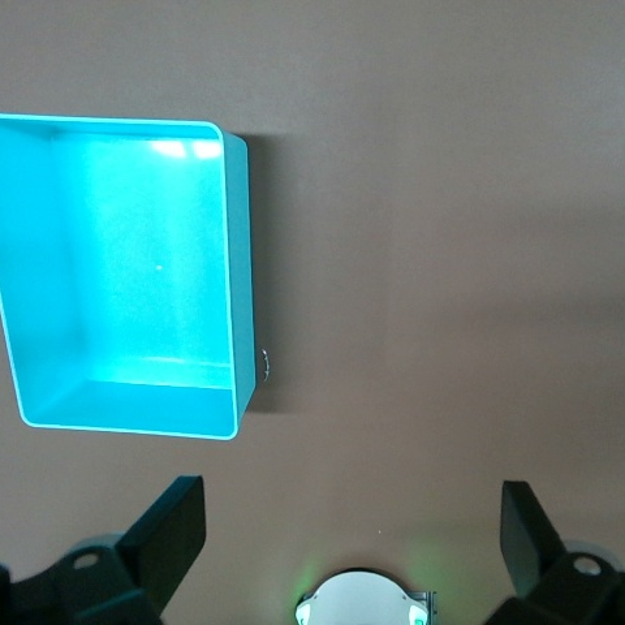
The bin seen at <242, 287> closer than 200 millimetres to the fingertips? (Y/N)
Answer:
N
